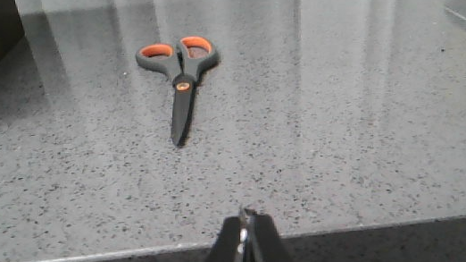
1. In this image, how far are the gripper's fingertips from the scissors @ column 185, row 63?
~310 millimetres
